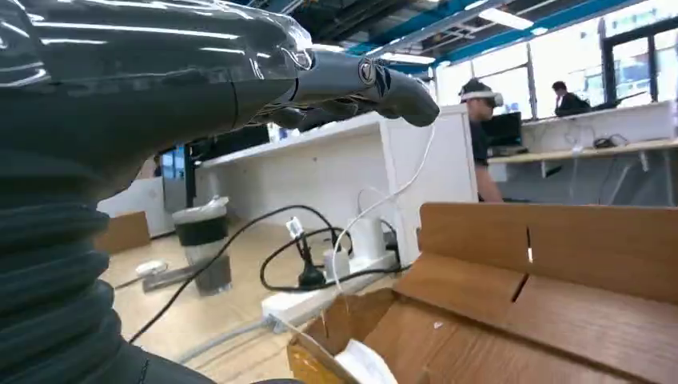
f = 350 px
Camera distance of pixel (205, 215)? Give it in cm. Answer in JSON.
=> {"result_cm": 55.2}
